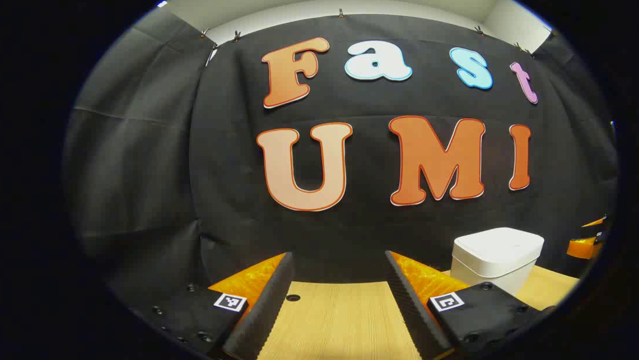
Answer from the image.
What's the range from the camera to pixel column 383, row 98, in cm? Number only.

53.8

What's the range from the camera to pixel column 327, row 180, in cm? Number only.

62.0

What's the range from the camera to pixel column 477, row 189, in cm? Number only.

48.3

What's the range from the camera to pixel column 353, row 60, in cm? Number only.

53.8

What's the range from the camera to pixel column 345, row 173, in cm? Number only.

60.8

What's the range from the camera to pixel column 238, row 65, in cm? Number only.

63.6

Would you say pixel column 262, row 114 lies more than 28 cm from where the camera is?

Yep

